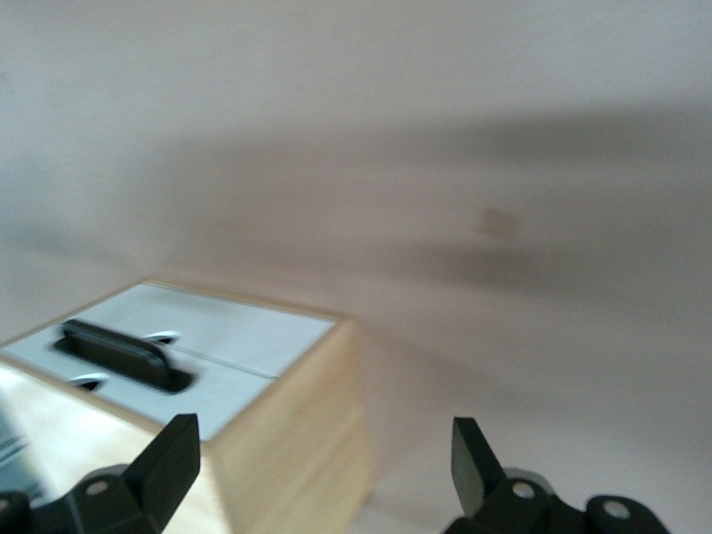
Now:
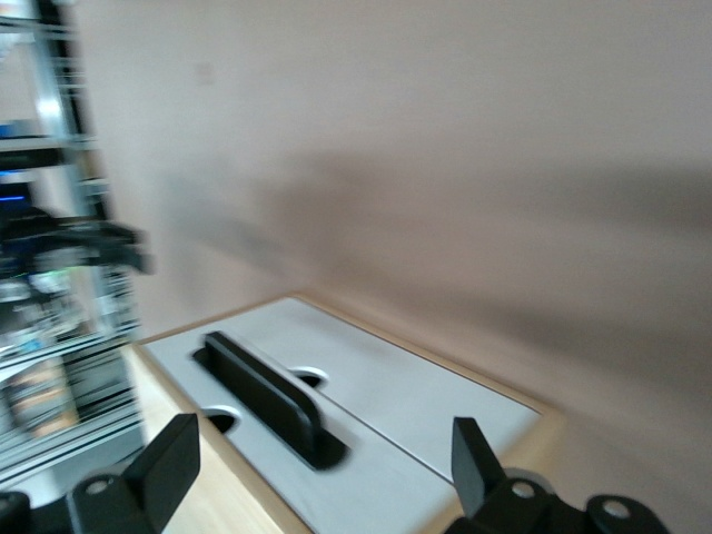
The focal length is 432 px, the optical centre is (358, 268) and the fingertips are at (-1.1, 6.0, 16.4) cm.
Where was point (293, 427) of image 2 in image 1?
[149, 372]
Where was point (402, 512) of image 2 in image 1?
[235, 401]
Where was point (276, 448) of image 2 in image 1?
[138, 390]
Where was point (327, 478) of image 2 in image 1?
[179, 396]
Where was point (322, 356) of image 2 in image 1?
[173, 321]
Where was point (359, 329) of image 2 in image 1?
[204, 296]
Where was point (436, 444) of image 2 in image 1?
[264, 357]
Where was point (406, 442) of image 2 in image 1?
[241, 361]
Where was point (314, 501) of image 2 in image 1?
[169, 411]
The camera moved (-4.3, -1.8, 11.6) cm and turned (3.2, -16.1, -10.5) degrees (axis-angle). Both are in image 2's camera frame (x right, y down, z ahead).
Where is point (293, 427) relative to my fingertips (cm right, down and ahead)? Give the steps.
Match in image 1: (149, 372)
Lens distortion: small
Corrected for the turn = (149, 372) rotated by (-3.2, 16.1, 10.5) degrees = (266, 361)
Parallax in y = 361 - 427 = -66 px
Pixels from centre = 361 - 268 = 93 px
Depth = (focal length * move down - pixels from centre * move ahead) / parallax = (432 * (-1.8) - 93 * 11.6) / (-66) = (-777.6 - 1078.8) / (-66) = -1856.4 / (-66) = 28.1 cm
Right of the camera = (x - centre x) * depth / focal length = (293 - 358) * 28.1 / 432 = -4.2 cm
Down from the camera = (y - centre y) * depth / focal length = (427 - 268) * 28.1 / 432 = 10.3 cm
Offset = (right, down, depth) - fingertips = (-4.2, 10.3, 28.1) - (-1.1, 6.0, 16.4) = (-3.1, 4.3, 11.7) cm
Between the fingers? no
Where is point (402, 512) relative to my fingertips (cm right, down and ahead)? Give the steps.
Match in image 1: (235, 401)
Lens distortion: small
Corrected for the turn = (235, 401) rotated by (-3.2, 16.1, 10.5) degrees = (335, 408)
Parallax in y = 408 - 512 = -104 px
Pixels from centre = 408 - 268 = 140 px
Depth = (focal length * move down - pixels from centre * move ahead) / parallax = (432 * (-1.8) - 140 * 11.6) / (-104) = (-777.6 - 1624) / (-104) = -2401.6 / (-104) = 23.1 cm
Right of the camera: about 2.3 cm
Down from the camera: about 13.2 cm
Offset = (right, down, depth) - fingertips = (2.3, 13.2, 23.1) - (-1.1, 6.0, 16.4) = (3.4, 7.2, 6.7) cm
Between the fingers? no
